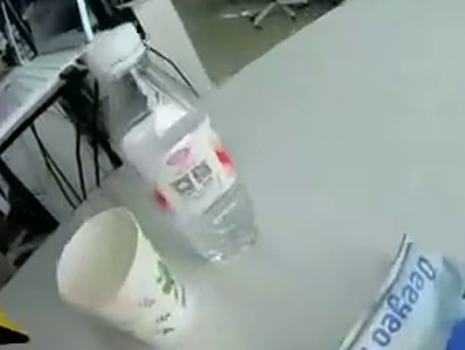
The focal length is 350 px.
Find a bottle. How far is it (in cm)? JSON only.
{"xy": [160, 127], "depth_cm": 17.3}
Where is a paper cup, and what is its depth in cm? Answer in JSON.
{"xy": [112, 274], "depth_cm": 21.2}
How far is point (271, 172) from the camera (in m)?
0.306
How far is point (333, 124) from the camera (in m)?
0.325
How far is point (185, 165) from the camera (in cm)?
18.7
